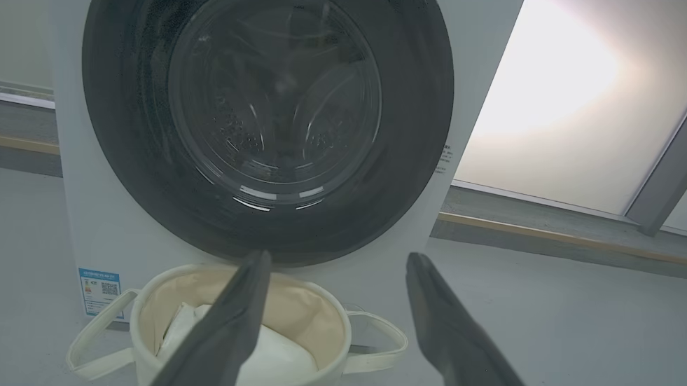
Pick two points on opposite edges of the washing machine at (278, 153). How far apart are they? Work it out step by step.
Real size ≈ 59.9 cm
Opposite edges: (61, 153), (461, 153)
Size in the image = 461 − 61 = 400 px
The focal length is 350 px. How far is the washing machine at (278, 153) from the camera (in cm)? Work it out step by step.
Distance = focal length × real size / size in the image = 350 × 59.9 / 400 = 52.4 cm
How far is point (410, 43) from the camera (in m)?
0.445
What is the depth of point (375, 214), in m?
0.548
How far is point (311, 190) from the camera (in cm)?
58.0
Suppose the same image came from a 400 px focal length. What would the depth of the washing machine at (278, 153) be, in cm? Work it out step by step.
Distance = focal length × real size / size in the image = 400 × 59.9 / 400 = 59.9 cm
